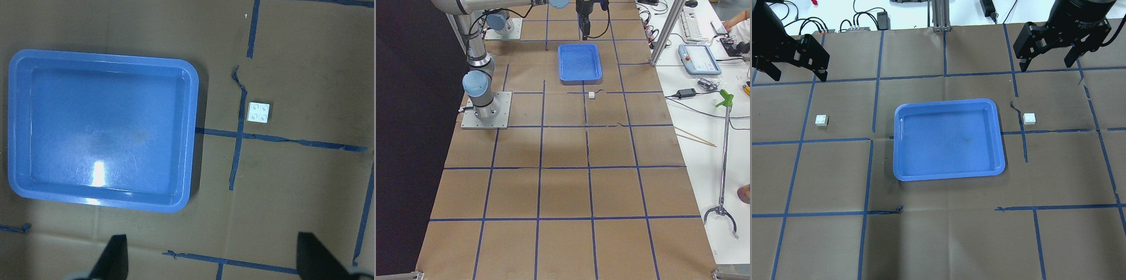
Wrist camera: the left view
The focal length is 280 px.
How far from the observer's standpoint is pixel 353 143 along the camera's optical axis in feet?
1.552

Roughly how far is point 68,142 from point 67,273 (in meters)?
0.265

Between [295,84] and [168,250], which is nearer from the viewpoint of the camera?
[295,84]

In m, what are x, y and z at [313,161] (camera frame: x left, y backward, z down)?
(-0.223, -0.483, 0.037)

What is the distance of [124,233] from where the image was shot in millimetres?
536

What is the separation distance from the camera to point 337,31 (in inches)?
17.91

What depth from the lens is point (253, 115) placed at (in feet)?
1.521

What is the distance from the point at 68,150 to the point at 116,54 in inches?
7.88

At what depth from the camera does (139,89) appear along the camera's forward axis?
0.499 meters

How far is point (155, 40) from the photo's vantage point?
49.1cm

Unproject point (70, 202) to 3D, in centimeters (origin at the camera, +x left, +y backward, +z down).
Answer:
(21.2, -50.9, 11.3)

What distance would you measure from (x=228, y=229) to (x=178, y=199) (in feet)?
0.373

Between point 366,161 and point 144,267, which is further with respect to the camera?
point 144,267

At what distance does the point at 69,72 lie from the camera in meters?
0.509

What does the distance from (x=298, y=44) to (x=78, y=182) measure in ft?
1.538

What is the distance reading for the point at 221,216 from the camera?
511mm

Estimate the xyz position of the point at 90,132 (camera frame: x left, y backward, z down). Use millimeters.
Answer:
(178, -518, -14)

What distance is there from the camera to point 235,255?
51.7 cm

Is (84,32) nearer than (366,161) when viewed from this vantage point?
No

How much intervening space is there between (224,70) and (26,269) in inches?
21.95

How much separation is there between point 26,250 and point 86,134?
0.898ft
